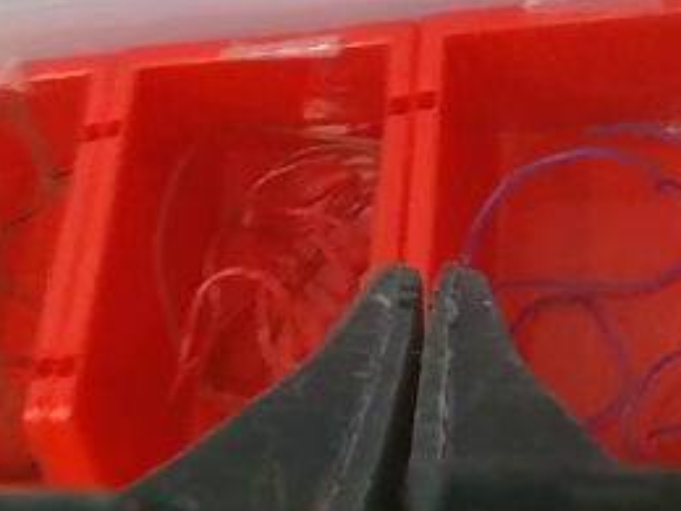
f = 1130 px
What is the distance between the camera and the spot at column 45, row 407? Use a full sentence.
The spot at column 45, row 407 appears at a camera distance of 15.3in.
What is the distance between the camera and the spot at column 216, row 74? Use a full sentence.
The spot at column 216, row 74 appears at a camera distance of 16.7in.
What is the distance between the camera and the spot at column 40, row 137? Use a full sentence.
The spot at column 40, row 137 appears at a camera distance of 18.9in.
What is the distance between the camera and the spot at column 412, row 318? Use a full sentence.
The spot at column 412, row 318 appears at a camera distance of 4.8in.
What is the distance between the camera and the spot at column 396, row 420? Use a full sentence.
The spot at column 396, row 420 appears at a camera distance of 4.2in.
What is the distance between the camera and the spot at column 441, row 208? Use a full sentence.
The spot at column 441, row 208 appears at a camera distance of 14.5in.
